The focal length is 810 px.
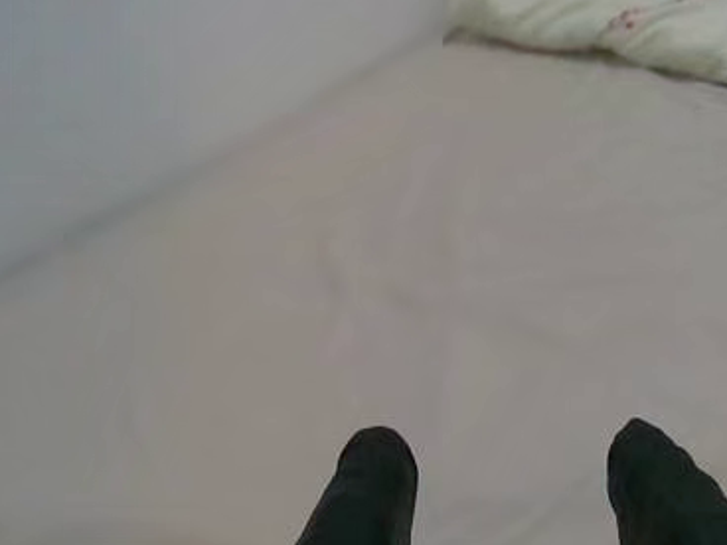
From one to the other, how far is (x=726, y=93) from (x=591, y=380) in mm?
404

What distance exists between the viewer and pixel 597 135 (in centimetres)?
76.7

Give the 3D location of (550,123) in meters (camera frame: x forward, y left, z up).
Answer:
(0.807, -0.191, 0.152)

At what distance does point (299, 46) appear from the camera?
2.994 feet

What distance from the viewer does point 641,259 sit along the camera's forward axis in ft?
1.989

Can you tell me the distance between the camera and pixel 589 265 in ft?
2.019

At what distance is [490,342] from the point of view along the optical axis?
57.4 cm

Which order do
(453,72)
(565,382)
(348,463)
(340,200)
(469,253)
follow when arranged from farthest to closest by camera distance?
(453,72) > (340,200) > (469,253) > (565,382) > (348,463)

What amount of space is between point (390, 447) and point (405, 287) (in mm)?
550

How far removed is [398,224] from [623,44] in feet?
1.102

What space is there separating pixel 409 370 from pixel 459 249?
0.143m

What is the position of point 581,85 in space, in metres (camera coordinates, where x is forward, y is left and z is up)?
(0.844, -0.233, 0.199)

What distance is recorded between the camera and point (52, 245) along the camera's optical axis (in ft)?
2.736

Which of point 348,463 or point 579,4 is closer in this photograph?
point 348,463

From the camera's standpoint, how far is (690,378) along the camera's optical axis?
1.654 feet

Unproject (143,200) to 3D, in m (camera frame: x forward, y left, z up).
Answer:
(0.868, 0.226, 0.074)

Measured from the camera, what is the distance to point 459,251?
67.1 cm

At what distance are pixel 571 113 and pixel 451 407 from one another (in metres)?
0.405

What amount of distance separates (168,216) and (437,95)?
31.8 centimetres

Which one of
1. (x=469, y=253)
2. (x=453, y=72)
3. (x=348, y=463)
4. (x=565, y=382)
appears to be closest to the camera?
(x=348, y=463)

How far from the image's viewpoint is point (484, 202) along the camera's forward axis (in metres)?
0.724

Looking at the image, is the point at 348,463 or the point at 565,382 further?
the point at 565,382

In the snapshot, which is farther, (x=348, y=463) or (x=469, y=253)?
(x=469, y=253)
